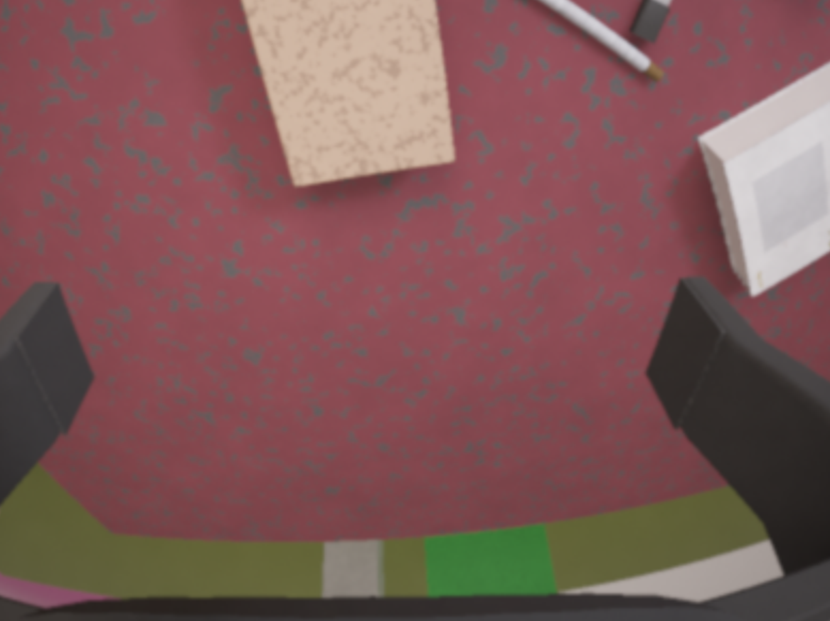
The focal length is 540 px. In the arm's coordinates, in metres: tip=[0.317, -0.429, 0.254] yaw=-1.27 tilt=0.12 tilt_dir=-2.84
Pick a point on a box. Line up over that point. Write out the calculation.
Box: pixel (348, 39)
Going straight down, the gripper lands at: (367, 38)
Gap right in the picture ≈ -0.009 m
Gap up in the picture ≈ 0.000 m
Picture right, in the arm's axes = (cos(yaw), sin(yaw)) = (cos(-1.27), sin(-1.27)) = (0.296, -0.955)
Picture up, in the arm's axes = (-sin(yaw), cos(yaw)) = (0.955, 0.296)
Move = gap right · picture right + gap up · picture up = -0.009 · (0.296, -0.955) + 0.000 · (0.955, 0.296) = (-0.003, 0.009) m
New position = tip + move = (0.317, -0.429) + (-0.003, 0.009) = (0.314, -0.420) m
Distance to move = √((-0.003)² + 0.009²) = 0.009 m
Lined up already (within 0.02 m)? 0.009 < 0.02, so yes
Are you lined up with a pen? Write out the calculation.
Pen: pixel (570, 13)
Going straight down, the gripper lands at: (367, 38)
Gap right in the picture ≈ 0.104 m
Gap up in the picture ≈ 0.011 m
Picture right, in the arm's axes = (cos(yaw), sin(yaw)) = (cos(-1.27), sin(-1.27)) = (0.296, -0.955)
Picture up, in the arm's axes = (-sin(yaw), cos(yaw)) = (0.955, 0.296)
Move = gap right · picture right + gap up · picture up = 0.104 · (0.296, -0.955) + 0.011 · (0.955, 0.296) = (0.041, -0.096) m
New position = tip + move = (0.317, -0.429) + (0.041, -0.096) = (0.358, -0.525) m
Distance to move = √(0.041² + (-0.096)²) = 0.104 m
Lined up (within 0.02 m)? 0.104 ≥ 0.02, so no
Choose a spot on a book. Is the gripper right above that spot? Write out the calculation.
Book: pixel (822, 158)
Going straight down, the gripper lands at: (367, 38)
Gap right in the picture ≈ 0.294 m
Gap up in the picture ≈ -0.046 m
Picture right, in the arm's axes = (cos(yaw), sin(yaw)) = (cos(-1.27), sin(-1.27)) = (0.296, -0.955)
Picture up, in the arm's axes = (-sin(yaw), cos(yaw)) = (0.955, 0.296)
Move = gap right · picture right + gap up · picture up = 0.294 · (0.296, -0.955) + (-0.046) · (0.955, 0.296) = (0.043, -0.294) m
New position = tip + move = (0.317, -0.429) + (0.043, -0.294) = (0.360, -0.723) m
Distance to move = √(0.043² + (-0.294)²) = 0.297 m
Lined up (within 0.02 m)? 0.297 ≥ 0.02, so no
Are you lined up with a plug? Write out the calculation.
Plug: pixel (653, 11)
Going straight down, the gripper lands at: (367, 38)
Gap right in the picture ≈ 0.152 m
Gap up in the picture ≈ 0.018 m
Picture right, in the arm's axes = (cos(yaw), sin(yaw)) = (cos(-1.27), sin(-1.27)) = (0.296, -0.955)
Picture up, in the arm's axes = (-sin(yaw), cos(yaw)) = (0.955, 0.296)
Move = gap right · picture right + gap up · picture up = 0.152 · (0.296, -0.955) + 0.018 · (0.955, 0.296) = (0.062, -0.140) m
New position = tip + move = (0.317, -0.429) + (0.062, -0.140) = (0.379, -0.569) m
Distance to move = √(0.062² + (-0.140)²) = 0.153 m
Lined up (within 0.02 m)? 0.153 ≥ 0.02, so no
